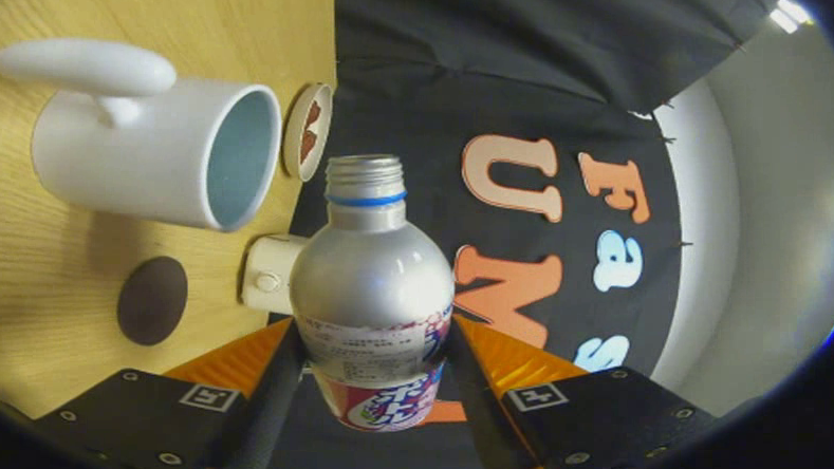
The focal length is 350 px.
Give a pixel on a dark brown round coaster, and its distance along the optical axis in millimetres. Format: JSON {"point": [152, 300], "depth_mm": 221}
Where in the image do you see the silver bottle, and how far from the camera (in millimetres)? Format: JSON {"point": [373, 287], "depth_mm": 106}
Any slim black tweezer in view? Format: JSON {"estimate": false}
